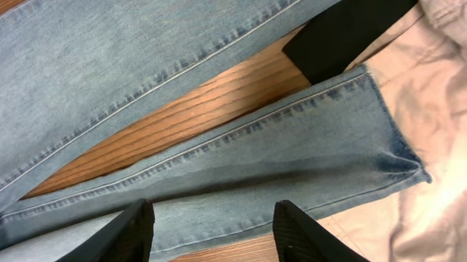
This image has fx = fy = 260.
Given the fabric seen at (409, 231) and the jeans seen at (317, 152), the closer one to the gripper is the jeans.
